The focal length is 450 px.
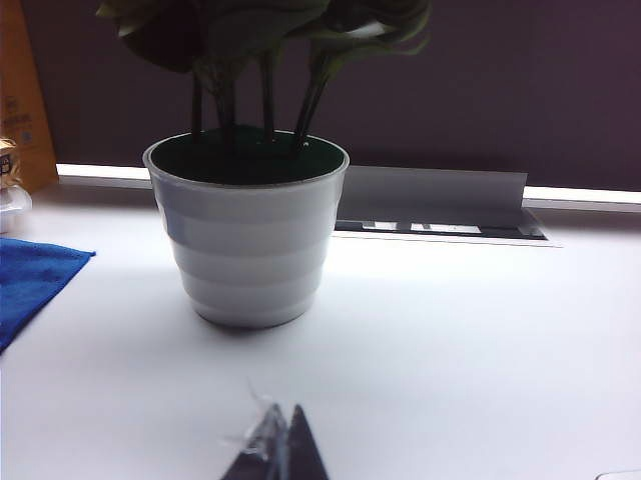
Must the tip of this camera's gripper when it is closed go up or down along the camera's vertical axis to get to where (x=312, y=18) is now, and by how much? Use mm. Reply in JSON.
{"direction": "up", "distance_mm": 156}

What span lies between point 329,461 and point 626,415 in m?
0.21

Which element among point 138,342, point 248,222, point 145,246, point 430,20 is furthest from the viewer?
point 430,20

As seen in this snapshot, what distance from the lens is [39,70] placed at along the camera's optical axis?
610mm

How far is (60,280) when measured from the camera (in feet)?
1.41

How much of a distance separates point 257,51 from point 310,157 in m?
0.12

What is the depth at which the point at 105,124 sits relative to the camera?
0.64 m

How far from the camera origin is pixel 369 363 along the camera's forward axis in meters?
0.35

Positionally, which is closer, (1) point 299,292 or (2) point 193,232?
(2) point 193,232

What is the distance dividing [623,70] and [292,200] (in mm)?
520

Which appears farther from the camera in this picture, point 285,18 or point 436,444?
point 436,444

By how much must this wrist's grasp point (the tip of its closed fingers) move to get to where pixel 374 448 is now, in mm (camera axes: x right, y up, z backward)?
(37, -89, -184)

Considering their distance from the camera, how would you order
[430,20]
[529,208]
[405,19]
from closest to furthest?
[405,19], [430,20], [529,208]

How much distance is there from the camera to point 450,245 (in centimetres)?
53.3

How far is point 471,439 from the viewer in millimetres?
287

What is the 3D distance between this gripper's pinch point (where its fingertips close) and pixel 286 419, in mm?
216

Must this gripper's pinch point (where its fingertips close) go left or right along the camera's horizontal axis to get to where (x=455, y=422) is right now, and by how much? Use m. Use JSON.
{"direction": "right", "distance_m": 0.092}

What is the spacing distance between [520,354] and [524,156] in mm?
367

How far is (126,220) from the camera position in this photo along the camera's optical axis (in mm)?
560

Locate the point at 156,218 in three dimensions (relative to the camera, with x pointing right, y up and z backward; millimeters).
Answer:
(-215, 28, -569)

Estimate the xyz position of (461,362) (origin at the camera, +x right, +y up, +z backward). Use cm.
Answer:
(10.2, -9.4, -35.1)

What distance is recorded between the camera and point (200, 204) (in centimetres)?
30.9

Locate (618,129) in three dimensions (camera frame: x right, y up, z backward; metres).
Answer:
(0.392, 0.152, -0.618)

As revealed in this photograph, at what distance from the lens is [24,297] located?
0.40 metres

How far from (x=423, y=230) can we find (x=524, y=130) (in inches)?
8.33

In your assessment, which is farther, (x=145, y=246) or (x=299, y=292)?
(x=145, y=246)

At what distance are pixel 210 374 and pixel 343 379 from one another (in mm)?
96
